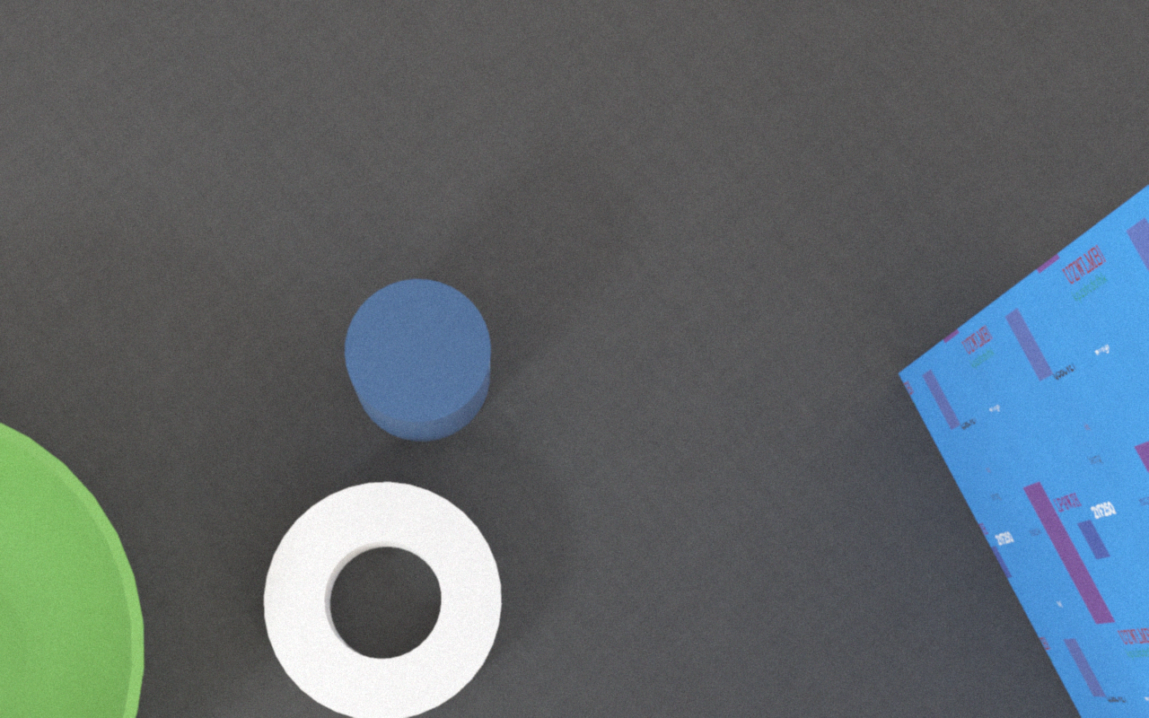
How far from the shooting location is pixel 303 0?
54.4 centimetres

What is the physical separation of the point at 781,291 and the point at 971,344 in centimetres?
8.6

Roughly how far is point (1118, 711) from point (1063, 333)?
0.441 feet

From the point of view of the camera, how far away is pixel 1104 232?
0.359 metres

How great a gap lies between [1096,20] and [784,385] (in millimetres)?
151

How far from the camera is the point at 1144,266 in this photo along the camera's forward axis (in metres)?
0.349

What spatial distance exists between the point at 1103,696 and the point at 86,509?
0.275 metres

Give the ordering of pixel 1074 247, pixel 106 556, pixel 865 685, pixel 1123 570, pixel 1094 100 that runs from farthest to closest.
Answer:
pixel 1094 100
pixel 865 685
pixel 106 556
pixel 1123 570
pixel 1074 247

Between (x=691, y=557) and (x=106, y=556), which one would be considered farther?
(x=691, y=557)

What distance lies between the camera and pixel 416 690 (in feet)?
1.610

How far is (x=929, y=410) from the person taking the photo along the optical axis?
20.47 inches

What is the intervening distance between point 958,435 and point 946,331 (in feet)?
0.139

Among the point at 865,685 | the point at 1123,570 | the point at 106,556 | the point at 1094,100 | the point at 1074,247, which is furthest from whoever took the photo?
the point at 1094,100

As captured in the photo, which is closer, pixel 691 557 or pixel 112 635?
pixel 112 635

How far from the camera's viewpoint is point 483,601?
19.52 inches

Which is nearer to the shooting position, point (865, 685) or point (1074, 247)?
point (1074, 247)

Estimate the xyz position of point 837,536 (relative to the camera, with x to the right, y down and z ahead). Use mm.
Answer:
(76, 51, 523)

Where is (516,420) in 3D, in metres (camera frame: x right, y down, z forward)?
(-0.017, 0.018, 0.524)

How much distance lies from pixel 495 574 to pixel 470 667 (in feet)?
0.085

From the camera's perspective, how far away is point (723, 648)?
1.692 ft

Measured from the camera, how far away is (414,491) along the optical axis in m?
0.500

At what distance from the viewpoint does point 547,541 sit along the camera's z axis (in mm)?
519

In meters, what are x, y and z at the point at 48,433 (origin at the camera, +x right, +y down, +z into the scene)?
(-0.150, 0.021, 0.517)
